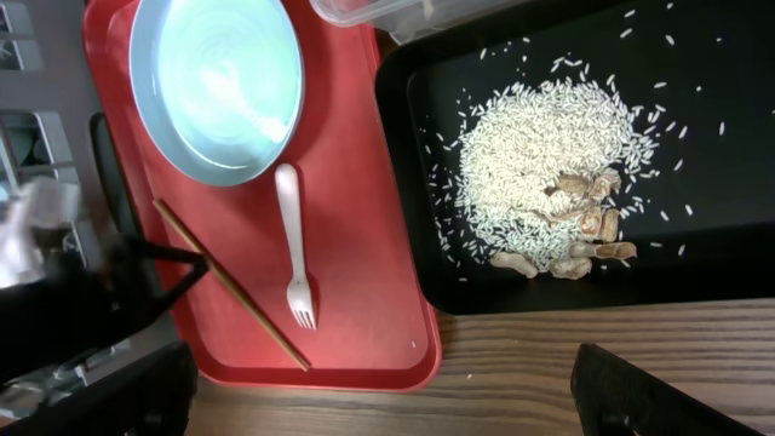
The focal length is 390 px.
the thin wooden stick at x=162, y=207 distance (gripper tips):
39 centimeters
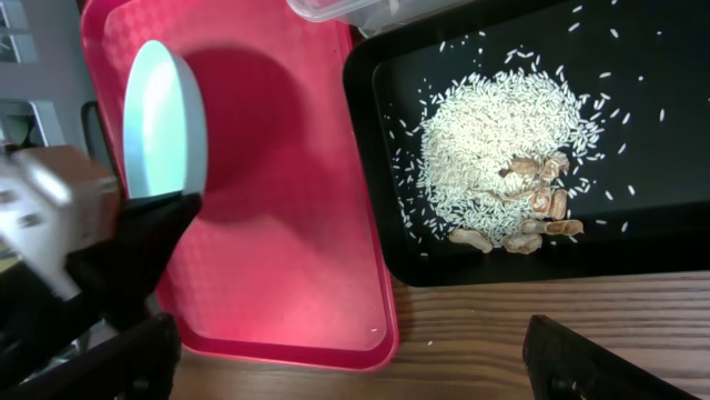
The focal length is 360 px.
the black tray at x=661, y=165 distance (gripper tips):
25 centimeters
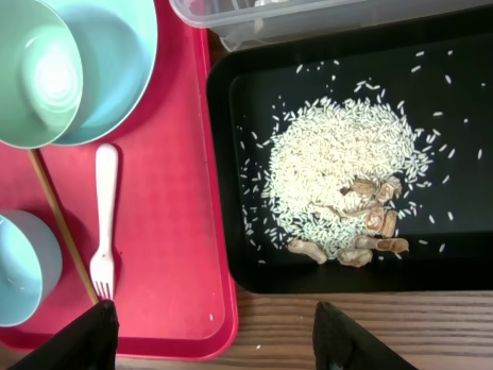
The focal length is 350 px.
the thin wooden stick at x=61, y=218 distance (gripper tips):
30 centimeters
